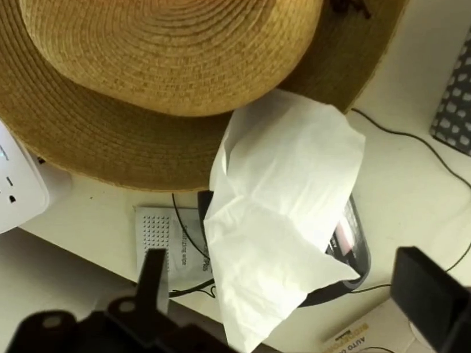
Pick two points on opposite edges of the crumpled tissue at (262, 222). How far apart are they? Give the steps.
Real size ~ 7.5 cm
Edge pixels: (204, 219), (336, 226)
Size in pixels = sqrt((336 - 204)**2 + (226 - 219)**2) = 132 px
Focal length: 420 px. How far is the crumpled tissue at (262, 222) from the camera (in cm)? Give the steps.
Depth = focal length * real size / size in pixels = 420 * 7.5 / 132 = 23.9 cm
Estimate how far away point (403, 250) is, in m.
0.154
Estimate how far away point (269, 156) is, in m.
0.228
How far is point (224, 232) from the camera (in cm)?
24.8
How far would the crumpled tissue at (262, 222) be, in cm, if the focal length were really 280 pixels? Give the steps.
Depth = focal length * real size / size in pixels = 280 * 7.5 / 132 = 15.9 cm
